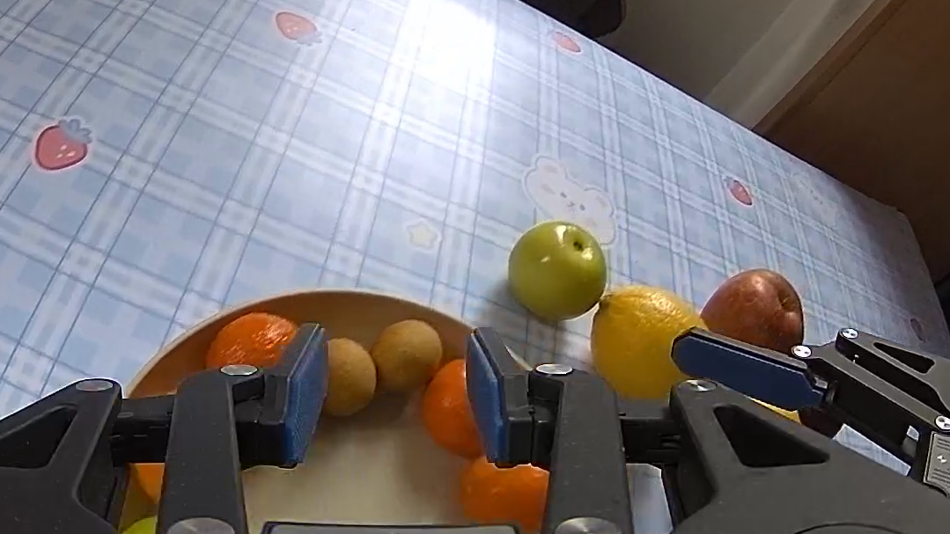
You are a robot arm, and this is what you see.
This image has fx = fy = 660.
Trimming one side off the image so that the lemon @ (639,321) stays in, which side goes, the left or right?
left

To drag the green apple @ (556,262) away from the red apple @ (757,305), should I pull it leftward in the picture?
yes

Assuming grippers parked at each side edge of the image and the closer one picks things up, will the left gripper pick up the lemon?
no

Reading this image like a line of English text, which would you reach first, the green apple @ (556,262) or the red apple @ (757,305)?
the green apple

